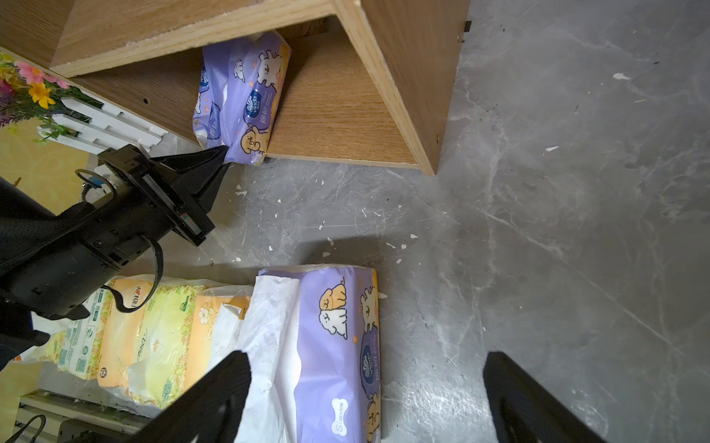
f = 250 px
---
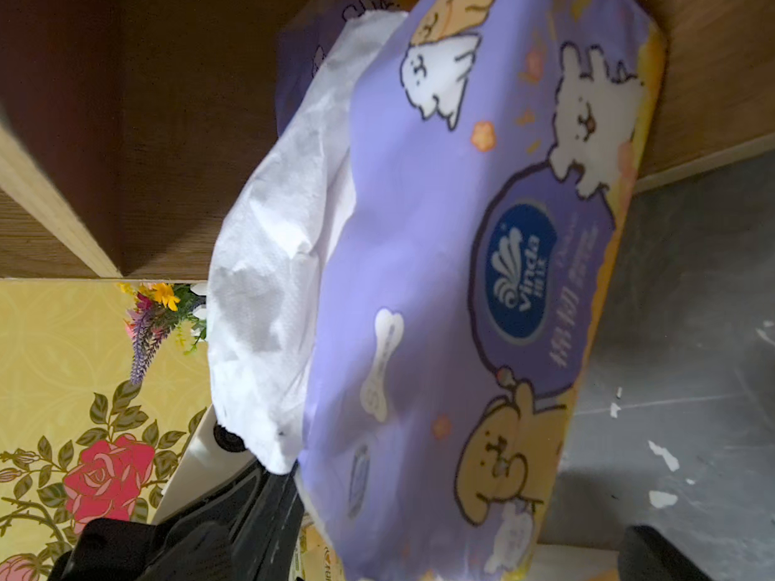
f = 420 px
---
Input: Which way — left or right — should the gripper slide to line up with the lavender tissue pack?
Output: right
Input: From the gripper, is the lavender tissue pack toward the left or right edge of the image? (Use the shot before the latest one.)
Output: left
